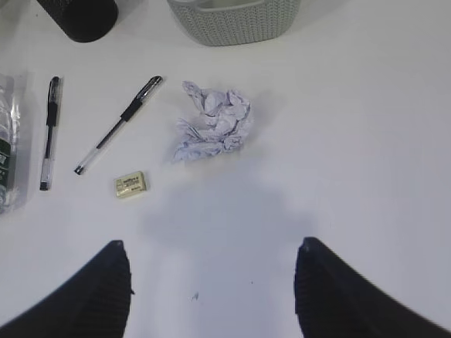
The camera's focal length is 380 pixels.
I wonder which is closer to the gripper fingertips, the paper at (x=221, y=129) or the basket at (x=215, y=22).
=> the paper
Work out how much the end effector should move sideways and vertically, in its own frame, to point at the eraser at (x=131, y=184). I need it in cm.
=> left: 8.0 cm, down: 11.1 cm
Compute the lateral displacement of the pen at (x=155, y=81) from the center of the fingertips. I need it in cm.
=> left: 5.8 cm
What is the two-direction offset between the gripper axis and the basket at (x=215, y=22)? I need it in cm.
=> right: 1.3 cm, up: 4.9 cm
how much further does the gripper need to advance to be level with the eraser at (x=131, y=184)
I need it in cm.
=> about 27.1 cm
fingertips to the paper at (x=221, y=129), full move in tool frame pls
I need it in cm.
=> right: 1.7 cm, down: 5.1 cm, forward: 27.8 cm
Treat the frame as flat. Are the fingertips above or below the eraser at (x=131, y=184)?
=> below
